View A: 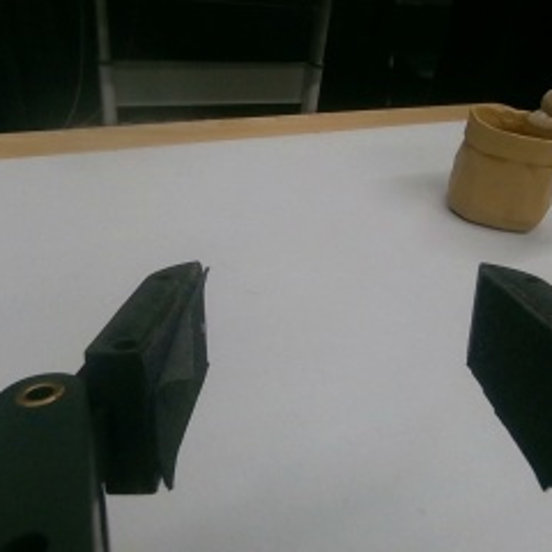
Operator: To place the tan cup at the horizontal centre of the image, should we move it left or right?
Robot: left
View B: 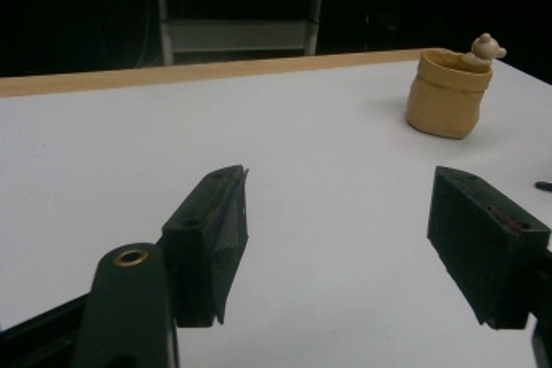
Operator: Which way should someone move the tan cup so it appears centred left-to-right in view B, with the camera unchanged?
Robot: left
